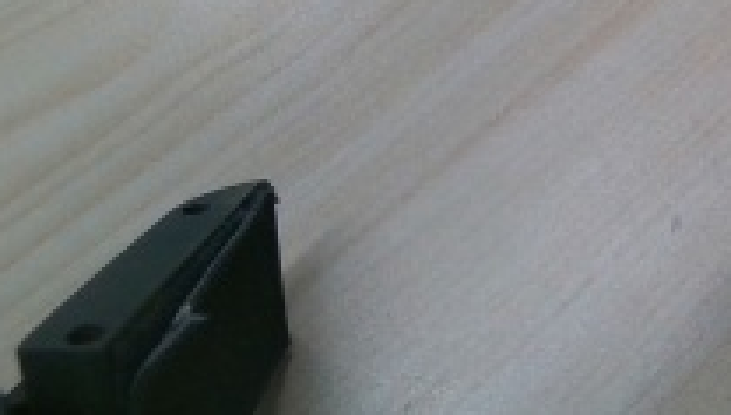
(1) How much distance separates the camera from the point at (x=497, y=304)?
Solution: 4.1 in.
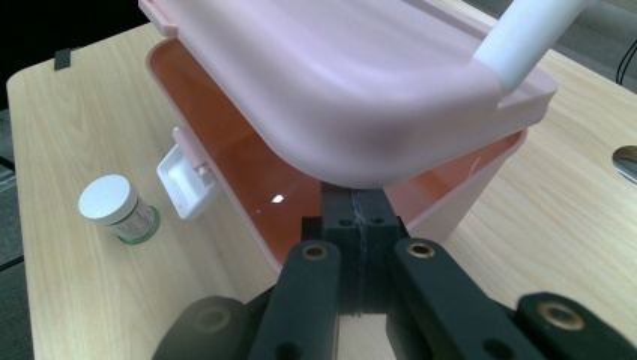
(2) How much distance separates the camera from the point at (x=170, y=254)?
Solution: 11.1 in.
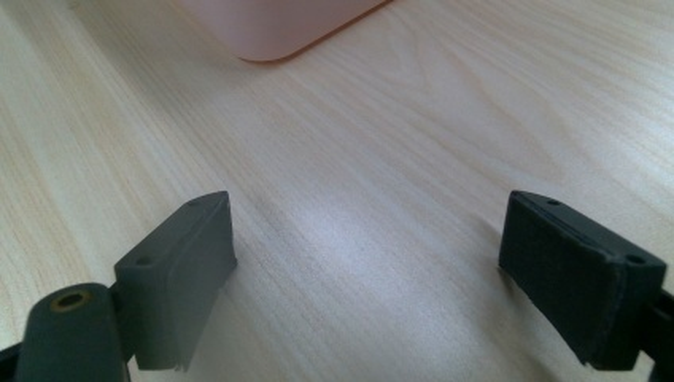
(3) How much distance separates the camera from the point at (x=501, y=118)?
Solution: 5.2 in.
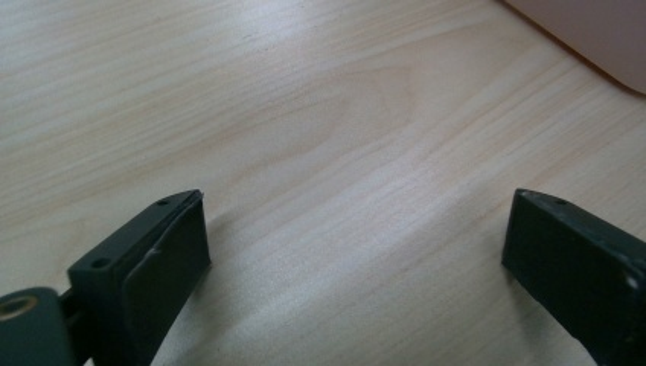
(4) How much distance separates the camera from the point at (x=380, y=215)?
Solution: 4.2 in.
